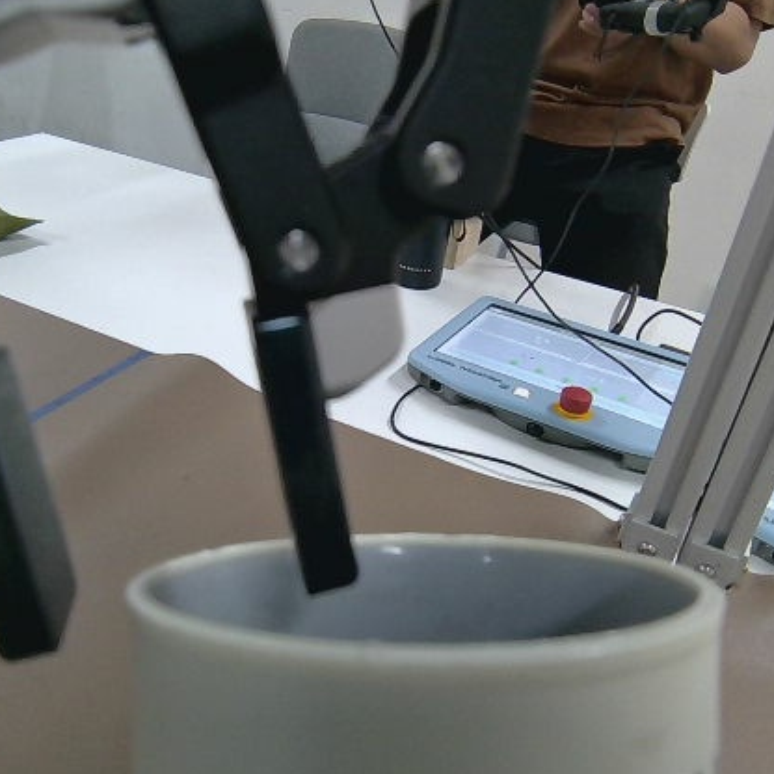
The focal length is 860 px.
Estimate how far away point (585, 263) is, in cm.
145.5
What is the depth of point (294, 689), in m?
0.089
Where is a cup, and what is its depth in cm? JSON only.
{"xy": [497, 704], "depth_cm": 8.7}
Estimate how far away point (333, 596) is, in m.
0.156
